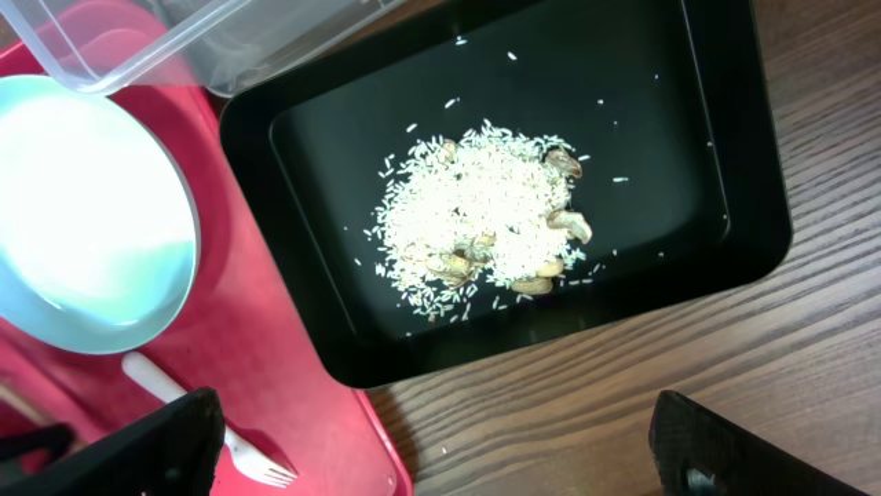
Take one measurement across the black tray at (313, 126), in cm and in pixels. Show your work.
Physical size ≈ 27.2 cm
Edges: (263, 235), (765, 98)
Size in pixels = √((765 − 263)² + (235 − 98)²) = 520 px
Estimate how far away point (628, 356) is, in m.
0.295
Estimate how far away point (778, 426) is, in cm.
29.6
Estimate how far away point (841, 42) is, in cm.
23.4
